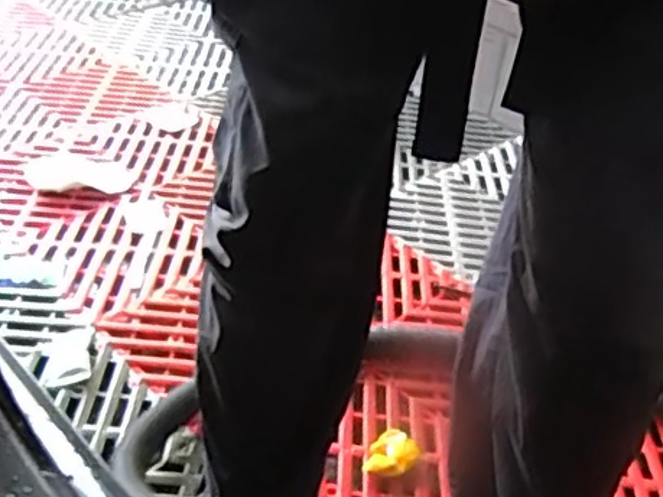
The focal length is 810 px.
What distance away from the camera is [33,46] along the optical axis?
1.925 metres

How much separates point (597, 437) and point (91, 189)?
3.440 feet

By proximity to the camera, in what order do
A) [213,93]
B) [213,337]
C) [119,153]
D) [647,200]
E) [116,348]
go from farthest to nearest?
1. [213,93]
2. [119,153]
3. [116,348]
4. [213,337]
5. [647,200]

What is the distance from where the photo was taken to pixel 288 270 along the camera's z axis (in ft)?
1.921

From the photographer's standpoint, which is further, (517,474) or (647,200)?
(517,474)

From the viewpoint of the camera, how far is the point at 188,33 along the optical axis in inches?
79.20

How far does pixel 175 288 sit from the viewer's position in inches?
47.62

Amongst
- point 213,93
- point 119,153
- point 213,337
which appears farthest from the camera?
point 213,93

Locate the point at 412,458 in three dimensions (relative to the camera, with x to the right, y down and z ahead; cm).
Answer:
(9.3, 24.3, 94.9)

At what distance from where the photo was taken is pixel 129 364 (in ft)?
3.528

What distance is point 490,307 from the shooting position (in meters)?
0.692

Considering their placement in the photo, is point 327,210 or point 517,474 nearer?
point 327,210

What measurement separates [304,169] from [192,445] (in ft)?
1.773

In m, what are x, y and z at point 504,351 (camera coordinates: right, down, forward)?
(0.138, 0.082, 0.655)

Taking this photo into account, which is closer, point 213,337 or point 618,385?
point 618,385

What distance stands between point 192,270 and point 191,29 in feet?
3.256

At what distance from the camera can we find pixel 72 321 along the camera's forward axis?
3.707ft

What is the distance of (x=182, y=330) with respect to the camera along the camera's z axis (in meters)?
1.135

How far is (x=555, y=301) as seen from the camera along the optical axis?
1.772 feet

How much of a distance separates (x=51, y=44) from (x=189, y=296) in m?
1.033

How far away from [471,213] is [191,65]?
2.622ft

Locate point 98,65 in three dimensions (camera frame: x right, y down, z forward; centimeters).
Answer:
(-52.7, -41.4, 181.6)

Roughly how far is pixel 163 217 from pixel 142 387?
385mm
